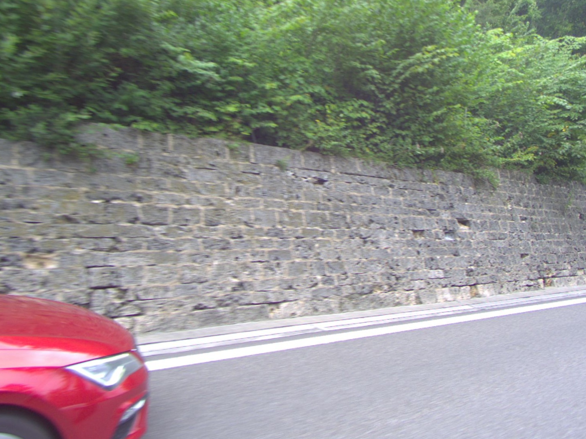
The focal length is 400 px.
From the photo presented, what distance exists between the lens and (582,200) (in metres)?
13.4

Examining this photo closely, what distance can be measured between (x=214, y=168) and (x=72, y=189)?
6.78 feet

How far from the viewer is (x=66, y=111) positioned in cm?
482

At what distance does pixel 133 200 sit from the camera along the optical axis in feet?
18.2

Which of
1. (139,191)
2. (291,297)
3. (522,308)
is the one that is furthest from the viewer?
(522,308)

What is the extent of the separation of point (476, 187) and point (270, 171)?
5962mm

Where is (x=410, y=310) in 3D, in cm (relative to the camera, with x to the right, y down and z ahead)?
(218, 163, 745)

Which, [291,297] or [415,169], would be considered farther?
[415,169]

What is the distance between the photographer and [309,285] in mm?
6711

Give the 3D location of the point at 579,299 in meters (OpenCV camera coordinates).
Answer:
(6.33, 1.71, 8.92)

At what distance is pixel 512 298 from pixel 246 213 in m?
6.33

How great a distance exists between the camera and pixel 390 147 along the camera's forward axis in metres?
8.82

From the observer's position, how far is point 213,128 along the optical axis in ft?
21.6

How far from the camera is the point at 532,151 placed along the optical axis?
12559mm

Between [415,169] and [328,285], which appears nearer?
[328,285]

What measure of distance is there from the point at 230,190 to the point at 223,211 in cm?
38

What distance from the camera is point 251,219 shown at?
6.48 metres

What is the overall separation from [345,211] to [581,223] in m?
9.88

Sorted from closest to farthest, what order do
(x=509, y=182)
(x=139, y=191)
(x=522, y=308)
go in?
1. (x=139, y=191)
2. (x=522, y=308)
3. (x=509, y=182)

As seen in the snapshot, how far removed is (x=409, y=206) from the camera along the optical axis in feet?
28.3

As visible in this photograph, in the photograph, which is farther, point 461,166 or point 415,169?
point 461,166

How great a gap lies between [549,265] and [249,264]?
9.20m

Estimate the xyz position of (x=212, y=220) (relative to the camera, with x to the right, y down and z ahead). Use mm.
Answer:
(-1260, 14, 6165)
